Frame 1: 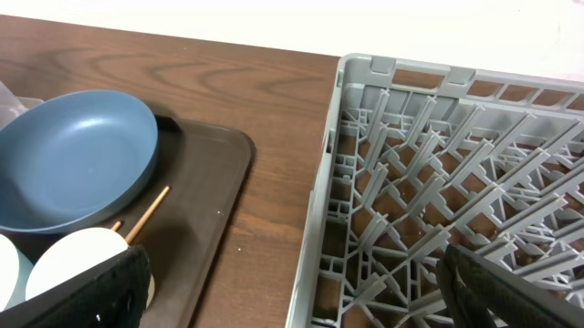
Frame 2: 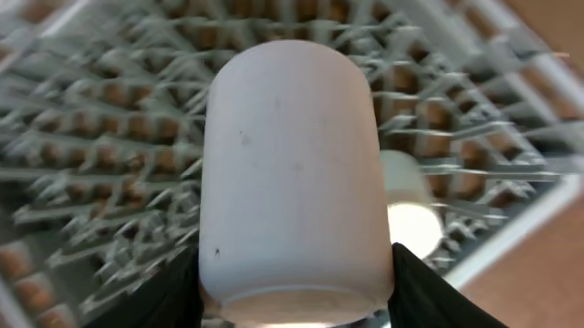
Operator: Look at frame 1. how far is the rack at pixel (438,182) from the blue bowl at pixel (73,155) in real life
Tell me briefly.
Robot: Best guess: 44.8 cm.
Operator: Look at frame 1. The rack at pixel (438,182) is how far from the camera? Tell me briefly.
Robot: Approximately 27.9 cm.
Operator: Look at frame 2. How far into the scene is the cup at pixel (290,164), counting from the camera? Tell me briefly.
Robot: Depth: 7.8 cm.
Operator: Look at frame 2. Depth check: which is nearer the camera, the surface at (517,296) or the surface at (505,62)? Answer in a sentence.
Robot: Pretty sure it's the surface at (505,62).
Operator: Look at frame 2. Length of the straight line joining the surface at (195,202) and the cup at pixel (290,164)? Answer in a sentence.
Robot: They're about 28.5 cm apart.
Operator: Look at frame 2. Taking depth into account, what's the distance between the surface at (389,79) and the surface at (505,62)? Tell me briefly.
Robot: About 10.5 cm, straight-line.
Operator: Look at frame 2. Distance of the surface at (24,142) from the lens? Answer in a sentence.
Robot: It's roughly 36.1 cm from the lens.
